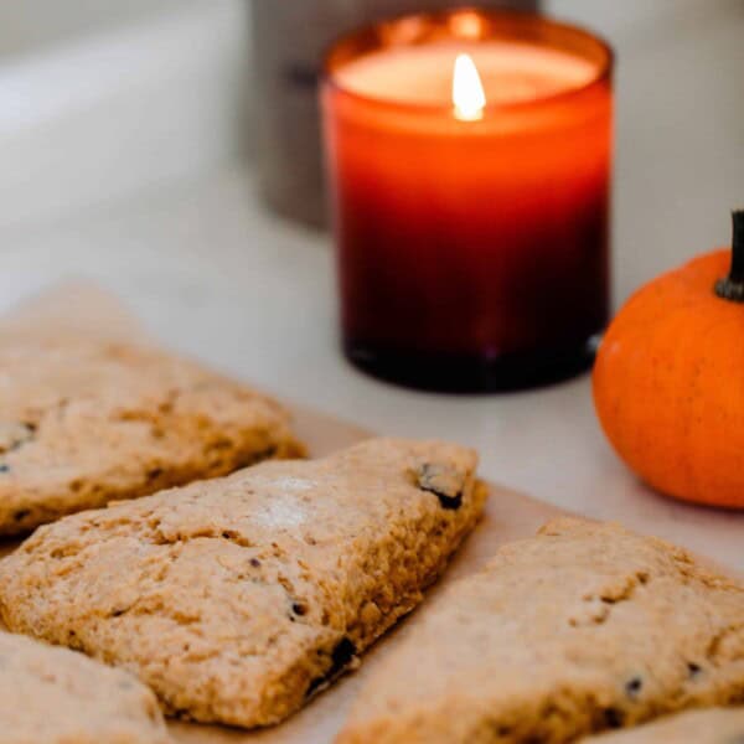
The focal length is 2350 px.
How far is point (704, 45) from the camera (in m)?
0.880
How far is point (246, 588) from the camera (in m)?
0.531
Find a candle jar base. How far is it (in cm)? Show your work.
Location: (471, 368)
Edge pixels: (347, 358), (590, 366)
Span in the image = √((590 − 347)² + (366 − 358)²) = 243 px
Physical span ≈ 6.7 cm
Distance = focal length × physical span ÷ span in the image = 2350 × 6.7 ÷ 243 = 64.8 cm
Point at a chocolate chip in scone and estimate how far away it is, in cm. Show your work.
Location: (336, 666)
Edge pixels: (308, 697), (352, 644)
Span in the image = √((352 − 308)² + (697 − 644)²) = 69 px
Physical span ≈ 1.6 cm
Distance = focal length × physical span ÷ span in the image = 2350 × 1.6 ÷ 69 = 54.5 cm
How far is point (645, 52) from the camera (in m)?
0.880
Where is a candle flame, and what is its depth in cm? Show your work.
Location: (468, 91)
Edge pixels: (463, 55), (471, 120)
Span in the image = √((471 − 463)² + (120 − 55)²) = 65 px
Physical span ≈ 1.8 cm
Distance = focal length × physical span ÷ span in the image = 2350 × 1.8 ÷ 65 = 65.1 cm
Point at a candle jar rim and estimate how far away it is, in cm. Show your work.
Location: (487, 31)
Edge pixels: (324, 56), (611, 48)
Span in the image = √((611 − 324)² + (56 − 48)²) = 287 px
Physical span ≈ 8.1 cm
Distance = focal length × physical span ÷ span in the image = 2350 × 8.1 ÷ 287 = 66.3 cm
